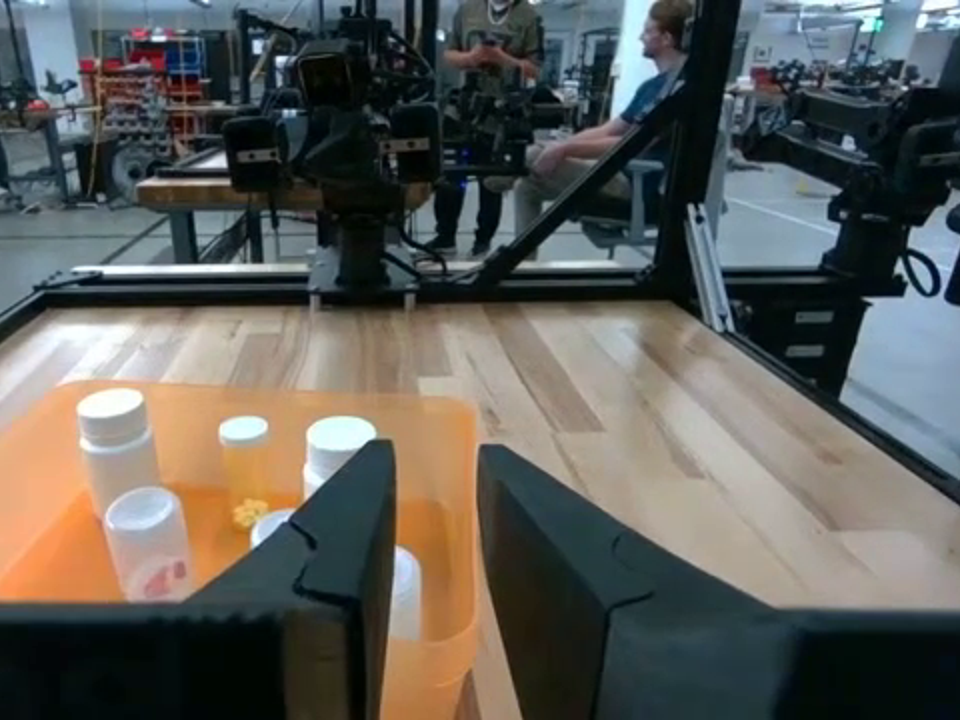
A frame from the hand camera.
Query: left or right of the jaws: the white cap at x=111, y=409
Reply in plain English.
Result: Compared with the jaws, the white cap at x=111, y=409 is off to the left.
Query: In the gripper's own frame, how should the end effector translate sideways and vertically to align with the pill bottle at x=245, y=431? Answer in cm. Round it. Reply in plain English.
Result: The alignment correction needed for the pill bottle at x=245, y=431 in the gripper frame is 9 cm left and 10 cm down.
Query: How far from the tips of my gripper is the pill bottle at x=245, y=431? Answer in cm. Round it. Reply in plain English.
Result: The pill bottle at x=245, y=431 is located 26 cm from the end effector's fingertips.
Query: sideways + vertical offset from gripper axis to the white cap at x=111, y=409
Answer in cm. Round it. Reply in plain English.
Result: Aligning the claw with the white cap at x=111, y=409 in the tool frame takes 17 cm left and 9 cm down.
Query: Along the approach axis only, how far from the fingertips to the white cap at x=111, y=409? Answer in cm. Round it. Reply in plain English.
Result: Along the tool axis, the white cap at x=111, y=409 sits beyond the tool tip by 24 cm.
